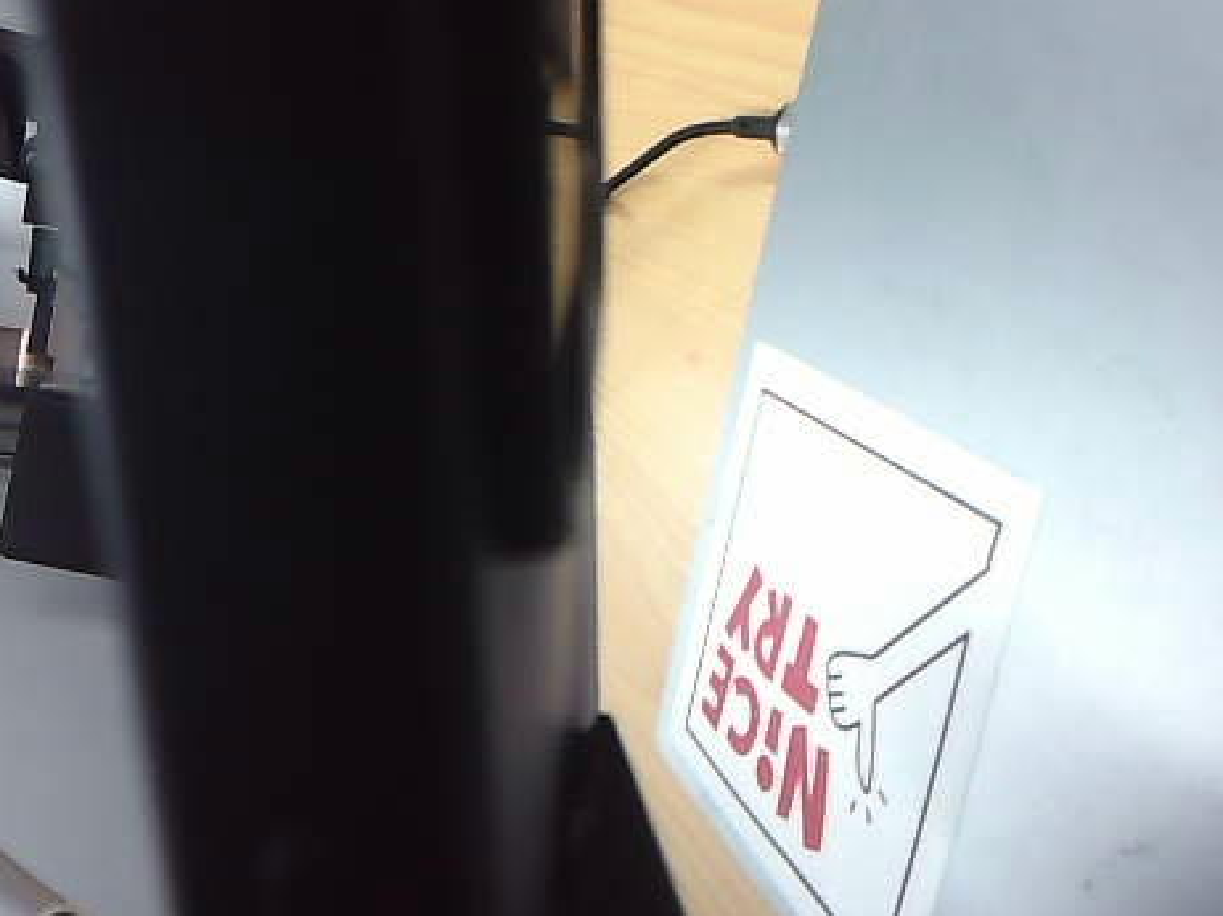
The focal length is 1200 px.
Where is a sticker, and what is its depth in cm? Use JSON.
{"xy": [861, 557], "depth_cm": 21.0}
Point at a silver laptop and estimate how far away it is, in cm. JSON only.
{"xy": [1126, 215], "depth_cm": 16.7}
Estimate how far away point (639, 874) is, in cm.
7.9
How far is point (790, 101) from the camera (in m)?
0.271
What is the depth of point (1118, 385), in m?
0.164
